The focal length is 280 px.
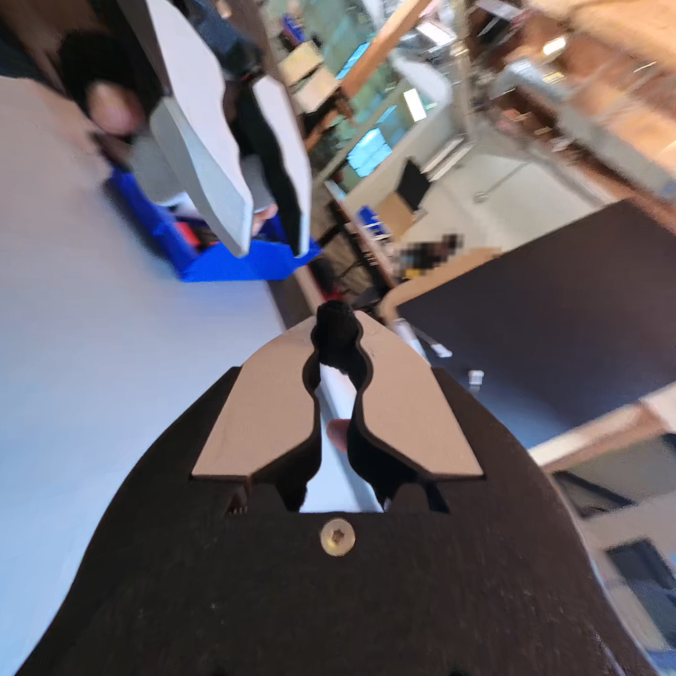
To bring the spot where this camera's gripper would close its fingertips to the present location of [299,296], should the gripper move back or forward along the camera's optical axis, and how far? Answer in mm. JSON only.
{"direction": "forward", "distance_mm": 487}

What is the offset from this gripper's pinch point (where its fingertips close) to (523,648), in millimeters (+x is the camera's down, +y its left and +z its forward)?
(51, -26, -106)

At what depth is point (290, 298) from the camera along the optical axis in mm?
597

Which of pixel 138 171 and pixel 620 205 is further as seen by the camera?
pixel 620 205

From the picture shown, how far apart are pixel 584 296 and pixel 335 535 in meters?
0.552

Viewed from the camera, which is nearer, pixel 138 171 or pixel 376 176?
pixel 138 171

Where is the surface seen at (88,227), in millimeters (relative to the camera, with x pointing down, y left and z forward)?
(-125, 282, 322)

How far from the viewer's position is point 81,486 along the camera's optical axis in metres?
0.195

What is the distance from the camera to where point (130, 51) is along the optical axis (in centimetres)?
9.5

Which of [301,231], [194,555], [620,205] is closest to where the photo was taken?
[194,555]

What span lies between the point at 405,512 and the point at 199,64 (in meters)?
0.165

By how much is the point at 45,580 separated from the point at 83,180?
0.417 m

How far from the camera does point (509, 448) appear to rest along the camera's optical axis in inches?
2.69

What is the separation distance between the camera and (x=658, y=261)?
43.5cm

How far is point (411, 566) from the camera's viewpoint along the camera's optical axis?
4.6 cm

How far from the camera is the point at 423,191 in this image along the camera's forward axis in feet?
6.071

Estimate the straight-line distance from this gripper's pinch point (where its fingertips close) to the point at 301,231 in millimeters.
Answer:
51

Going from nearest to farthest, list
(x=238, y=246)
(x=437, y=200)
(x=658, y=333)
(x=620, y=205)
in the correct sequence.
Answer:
(x=238, y=246)
(x=658, y=333)
(x=620, y=205)
(x=437, y=200)

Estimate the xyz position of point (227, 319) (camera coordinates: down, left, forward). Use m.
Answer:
(-0.026, 0.160, 0.410)

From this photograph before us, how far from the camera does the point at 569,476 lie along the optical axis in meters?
3.530

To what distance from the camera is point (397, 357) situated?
0.099 m

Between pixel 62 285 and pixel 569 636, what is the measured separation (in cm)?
37.5

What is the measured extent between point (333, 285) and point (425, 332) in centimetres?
164.2

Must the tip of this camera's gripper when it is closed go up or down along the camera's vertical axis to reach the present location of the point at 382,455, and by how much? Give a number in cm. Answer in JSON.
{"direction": "down", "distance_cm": 3.7}

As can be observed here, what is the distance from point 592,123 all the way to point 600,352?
336.9 cm

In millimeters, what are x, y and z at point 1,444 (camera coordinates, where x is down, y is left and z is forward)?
(67, 212, 179)

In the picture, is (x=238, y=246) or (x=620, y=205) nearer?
(x=238, y=246)
